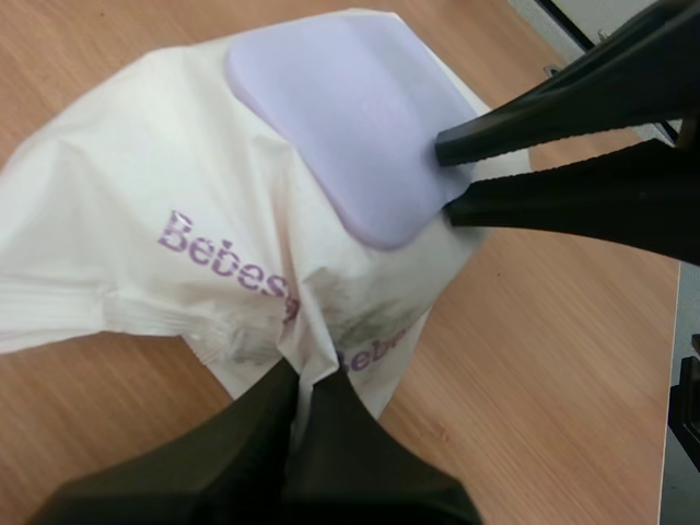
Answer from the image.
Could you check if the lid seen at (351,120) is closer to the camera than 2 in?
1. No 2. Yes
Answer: 1
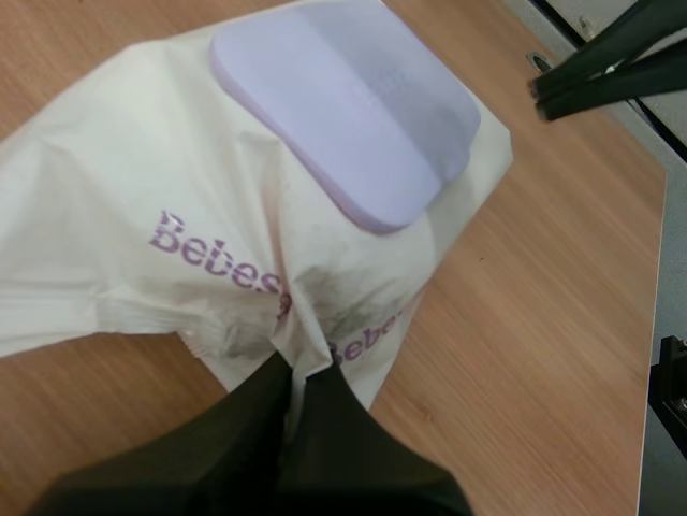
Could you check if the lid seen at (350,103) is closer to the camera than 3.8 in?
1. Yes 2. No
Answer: 2
